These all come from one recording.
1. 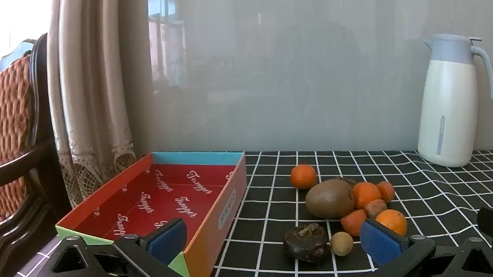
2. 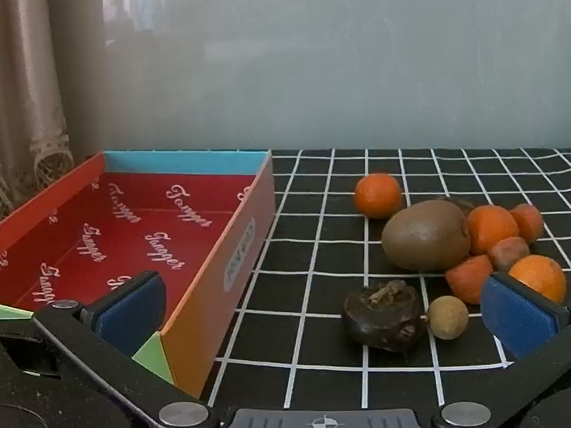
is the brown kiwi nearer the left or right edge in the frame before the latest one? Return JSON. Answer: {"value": "right"}
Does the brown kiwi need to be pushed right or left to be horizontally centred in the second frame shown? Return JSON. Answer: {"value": "left"}
